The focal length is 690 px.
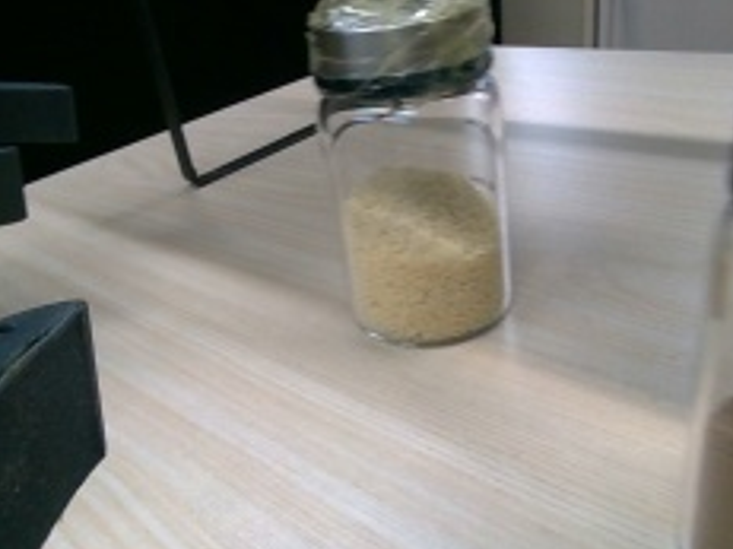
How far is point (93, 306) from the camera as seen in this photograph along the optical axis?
0.299 meters

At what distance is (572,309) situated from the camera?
0.819ft

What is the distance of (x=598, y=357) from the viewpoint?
0.224m

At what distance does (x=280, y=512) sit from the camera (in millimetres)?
184

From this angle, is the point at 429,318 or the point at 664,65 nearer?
the point at 429,318

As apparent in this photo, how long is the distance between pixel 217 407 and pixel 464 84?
0.129 m

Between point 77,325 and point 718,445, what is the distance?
116 millimetres

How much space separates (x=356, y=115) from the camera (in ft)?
0.675

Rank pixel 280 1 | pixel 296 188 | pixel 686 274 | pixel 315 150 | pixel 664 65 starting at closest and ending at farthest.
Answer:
pixel 686 274
pixel 296 188
pixel 315 150
pixel 664 65
pixel 280 1

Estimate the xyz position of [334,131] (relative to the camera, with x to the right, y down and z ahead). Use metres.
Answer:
(-0.010, -0.045, 0.216)

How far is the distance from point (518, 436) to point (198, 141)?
0.368m

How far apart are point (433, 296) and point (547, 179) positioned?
15.4 cm

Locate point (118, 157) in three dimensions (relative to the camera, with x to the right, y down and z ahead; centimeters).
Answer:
(-17.6, -8.4, 48.9)

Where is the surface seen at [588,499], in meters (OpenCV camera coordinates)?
(0.056, 0.057, 0.175)

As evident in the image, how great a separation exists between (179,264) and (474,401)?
169mm

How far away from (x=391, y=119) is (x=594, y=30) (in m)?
1.705

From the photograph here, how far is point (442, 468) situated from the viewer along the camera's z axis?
7.50 inches

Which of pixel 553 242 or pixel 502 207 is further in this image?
pixel 553 242

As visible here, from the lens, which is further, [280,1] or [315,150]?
[280,1]

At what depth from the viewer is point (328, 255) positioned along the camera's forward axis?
1.023 feet

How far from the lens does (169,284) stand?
0.307m

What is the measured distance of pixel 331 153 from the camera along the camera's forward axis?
0.727ft

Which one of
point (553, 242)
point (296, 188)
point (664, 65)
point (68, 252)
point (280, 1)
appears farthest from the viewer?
point (280, 1)
